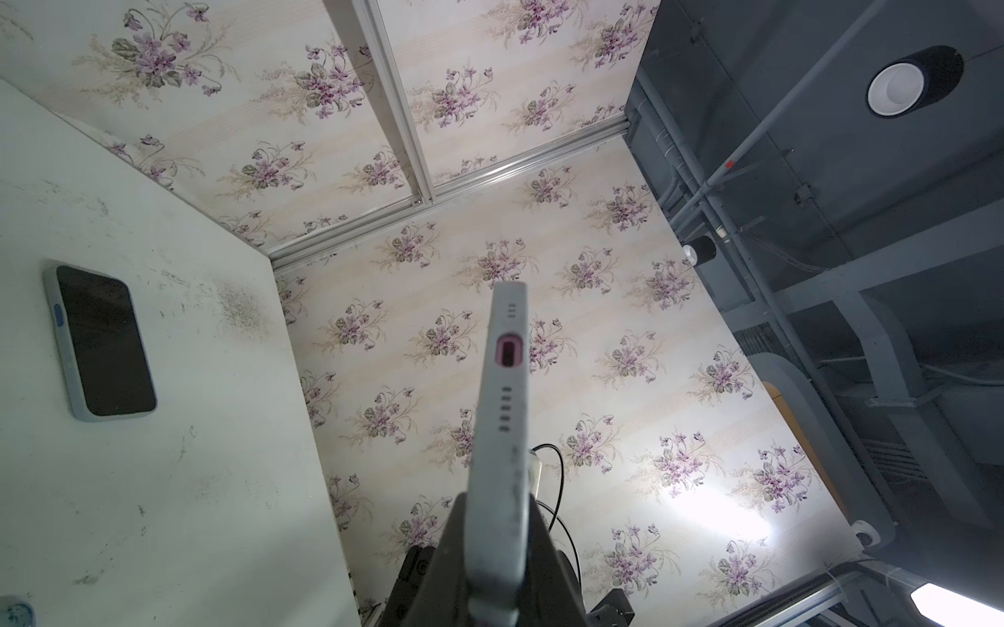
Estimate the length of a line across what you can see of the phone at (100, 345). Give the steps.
Physical size ≈ 14.9 cm
Edge pixels: (84, 269), (117, 418)
Size in the image = √((117 - 84)² + (418 - 269)²) = 153 px
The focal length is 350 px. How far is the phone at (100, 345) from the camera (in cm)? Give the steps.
Distance from the camera = focal length · physical size / size in the image = 350 · 14.9 / 153 = 34.1 cm
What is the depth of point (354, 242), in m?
0.88
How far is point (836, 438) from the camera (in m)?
2.01
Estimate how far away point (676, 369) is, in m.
0.82
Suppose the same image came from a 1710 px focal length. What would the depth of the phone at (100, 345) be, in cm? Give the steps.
Distance from the camera = focal length · physical size / size in the image = 1710 · 14.9 / 153 = 166.5 cm
